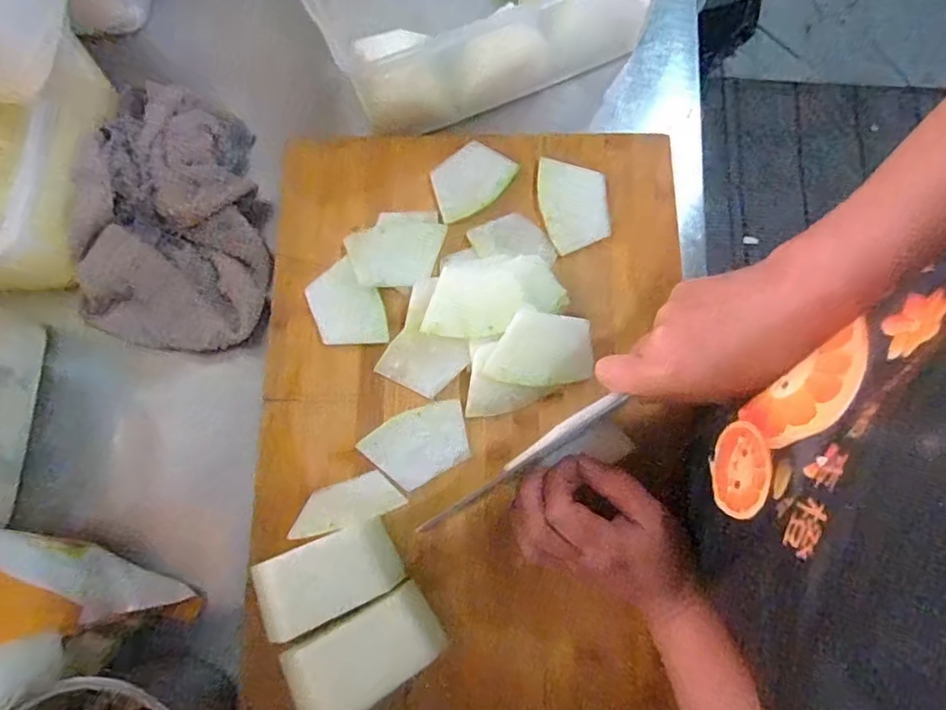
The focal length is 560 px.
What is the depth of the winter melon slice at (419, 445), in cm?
40.2
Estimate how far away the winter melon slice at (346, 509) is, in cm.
37.1
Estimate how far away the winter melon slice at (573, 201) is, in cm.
43.4
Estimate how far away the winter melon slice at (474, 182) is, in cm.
44.4
